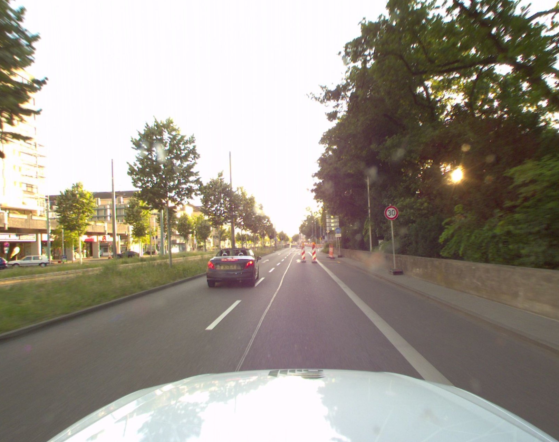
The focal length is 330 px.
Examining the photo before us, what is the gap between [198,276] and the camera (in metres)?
15.4

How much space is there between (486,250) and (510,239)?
2.61 feet

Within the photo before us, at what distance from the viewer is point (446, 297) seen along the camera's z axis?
26.5 feet

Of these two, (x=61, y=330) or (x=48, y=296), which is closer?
(x=61, y=330)

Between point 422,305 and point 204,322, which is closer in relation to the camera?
point 204,322

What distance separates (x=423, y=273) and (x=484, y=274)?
3.93 metres

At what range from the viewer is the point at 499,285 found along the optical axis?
702cm

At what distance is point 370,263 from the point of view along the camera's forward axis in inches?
805

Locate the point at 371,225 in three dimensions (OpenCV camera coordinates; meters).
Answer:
(6.53, 0.36, 23.33)

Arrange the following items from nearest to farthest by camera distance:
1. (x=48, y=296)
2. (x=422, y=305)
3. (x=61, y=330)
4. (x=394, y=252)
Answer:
(x=61, y=330) < (x=422, y=305) < (x=48, y=296) < (x=394, y=252)

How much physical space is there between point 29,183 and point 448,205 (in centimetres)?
7422

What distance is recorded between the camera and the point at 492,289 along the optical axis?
7256mm

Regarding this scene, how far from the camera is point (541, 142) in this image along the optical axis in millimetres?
8444

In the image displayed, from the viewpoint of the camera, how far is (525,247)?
6791 mm

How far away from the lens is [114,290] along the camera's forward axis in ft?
32.5

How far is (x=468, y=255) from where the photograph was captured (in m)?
9.25

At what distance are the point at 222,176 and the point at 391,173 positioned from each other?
13130mm

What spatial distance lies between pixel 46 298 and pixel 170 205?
841 centimetres

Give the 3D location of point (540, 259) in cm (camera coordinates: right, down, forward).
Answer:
(587, 85, 726)

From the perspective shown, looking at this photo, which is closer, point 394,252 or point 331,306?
point 331,306

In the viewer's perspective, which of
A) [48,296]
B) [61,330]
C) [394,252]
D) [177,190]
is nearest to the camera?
[61,330]

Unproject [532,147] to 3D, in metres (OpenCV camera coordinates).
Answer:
(7.01, -1.99, 9.16)

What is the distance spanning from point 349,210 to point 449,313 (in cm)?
2763
